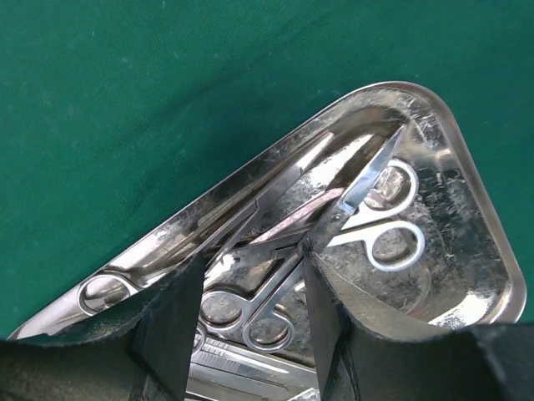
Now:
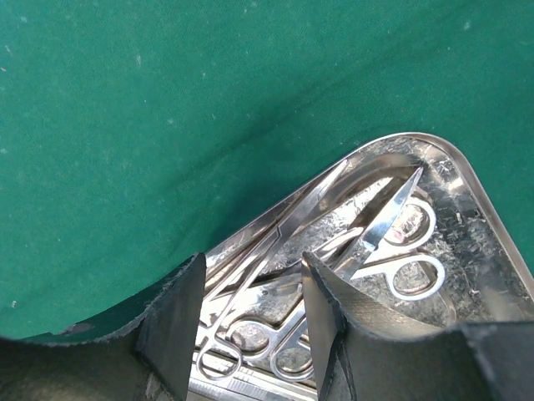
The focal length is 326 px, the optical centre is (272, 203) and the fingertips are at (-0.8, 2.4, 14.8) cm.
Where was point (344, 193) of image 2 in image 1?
[322, 151]
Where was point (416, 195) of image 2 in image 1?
[398, 156]
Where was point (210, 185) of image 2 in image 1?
[174, 137]
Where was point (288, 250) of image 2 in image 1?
[263, 213]
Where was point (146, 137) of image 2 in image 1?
[96, 78]
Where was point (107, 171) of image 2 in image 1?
[49, 119]
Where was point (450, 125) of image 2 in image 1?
[434, 74]
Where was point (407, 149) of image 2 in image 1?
[390, 103]
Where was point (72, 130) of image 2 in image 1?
[2, 66]
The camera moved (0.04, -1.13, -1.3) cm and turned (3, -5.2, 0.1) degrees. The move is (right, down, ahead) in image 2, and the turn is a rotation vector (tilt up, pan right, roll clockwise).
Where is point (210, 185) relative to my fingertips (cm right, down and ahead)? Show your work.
Match in image 1: (174, 137)
Lens distortion: small
Without the rotation = (174, 137) rotated by (-3, 5.2, -0.1) degrees = (206, 156)
Parallax in y = 156 - 185 = -29 px
Pixels from centre = 156 - 203 = -47 px
Depth = (focal length * move down - pixels from centre * move ahead) / parallax = (326 * (-1.13) - (-47) * (-1.3)) / (-29) = (-368.38 - 61.1) / (-29) = -429.48 / (-29) = 14.8 cm
Right of the camera = (x - centre x) * depth / focal length = (210 - 272) * 14.8 / 326 = -2.8 cm
Down from the camera = (y - centre y) * depth / focal length = (185 - 203) * 14.8 / 326 = -0.8 cm
From the fingertips = (right, down, depth) - fingertips = (-2.8, -0.8, 14.8) - (-0.8, 2.4, 14.8) = (-2.0, -3.2, 0.0) cm
Would the fingertips close on that exact spot? no
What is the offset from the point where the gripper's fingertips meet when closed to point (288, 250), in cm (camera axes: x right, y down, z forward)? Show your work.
Match in image 1: (263, 213)
Lens distortion: small
Without the rotation = (263, 213) rotated by (-3, 5.2, -0.1) degrees = (293, 230)
Parallax in y = 230 - 250 = -20 px
Pixels from centre = 230 - 203 = 27 px
Depth = (focal length * move down - pixels from centre * move ahead) / parallax = (326 * (-1.13) - 27 * (-1.3)) / (-20) = (-368.38 - (-35.1)) / (-20) = -333.28 / (-20) = 16.7 cm
Right of the camera = (x - centre x) * depth / focal length = (288 - 272) * 16.7 / 326 = 0.8 cm
Down from the camera = (y - centre y) * depth / focal length = (250 - 203) * 16.7 / 326 = 2.4 cm
From the fingertips = (right, down, depth) - fingertips = (0.8, 2.4, 16.7) - (-0.8, 2.4, 14.8) = (1.6, 0.0, 1.9) cm
Would the fingertips close on that exact spot? maybe
